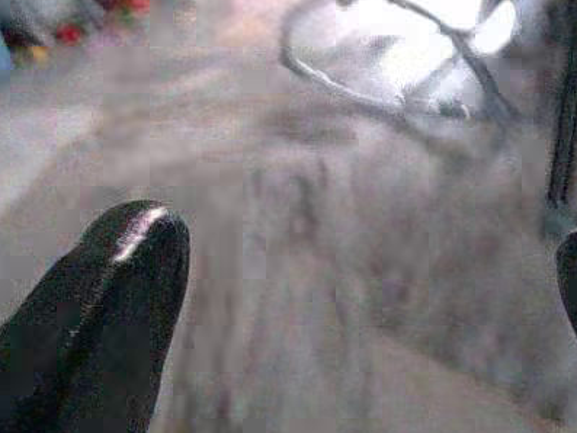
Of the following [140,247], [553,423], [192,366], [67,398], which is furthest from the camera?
[192,366]

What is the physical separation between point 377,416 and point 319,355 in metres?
0.13

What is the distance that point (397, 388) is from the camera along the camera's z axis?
83.5 cm

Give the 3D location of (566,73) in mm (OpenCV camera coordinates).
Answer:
(417, -215, 852)

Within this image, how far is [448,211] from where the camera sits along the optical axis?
41.60 inches

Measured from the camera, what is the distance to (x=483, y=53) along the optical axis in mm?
1104

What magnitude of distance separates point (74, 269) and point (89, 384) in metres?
0.02

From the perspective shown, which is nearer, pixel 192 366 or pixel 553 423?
pixel 553 423

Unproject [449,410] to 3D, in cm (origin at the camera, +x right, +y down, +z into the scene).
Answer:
(22.2, 26.7, 80.0)

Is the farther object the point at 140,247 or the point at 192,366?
the point at 192,366

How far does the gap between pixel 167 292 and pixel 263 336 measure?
2.820ft

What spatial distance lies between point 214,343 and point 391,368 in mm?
280

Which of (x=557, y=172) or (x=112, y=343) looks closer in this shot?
(x=112, y=343)

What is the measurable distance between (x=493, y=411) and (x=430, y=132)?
0.63 metres

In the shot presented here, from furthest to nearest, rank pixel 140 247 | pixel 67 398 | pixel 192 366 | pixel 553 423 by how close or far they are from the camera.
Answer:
pixel 192 366, pixel 553 423, pixel 140 247, pixel 67 398

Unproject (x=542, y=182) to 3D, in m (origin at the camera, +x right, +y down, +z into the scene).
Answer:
(0.476, -0.064, 1.070)

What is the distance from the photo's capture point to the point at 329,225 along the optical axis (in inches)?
42.70

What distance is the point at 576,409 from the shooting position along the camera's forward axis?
0.77 m

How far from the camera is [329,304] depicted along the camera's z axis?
95.7 cm

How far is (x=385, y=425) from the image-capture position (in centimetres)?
80.2

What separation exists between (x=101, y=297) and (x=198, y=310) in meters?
0.94

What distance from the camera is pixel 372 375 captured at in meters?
0.86

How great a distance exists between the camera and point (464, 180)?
1109mm
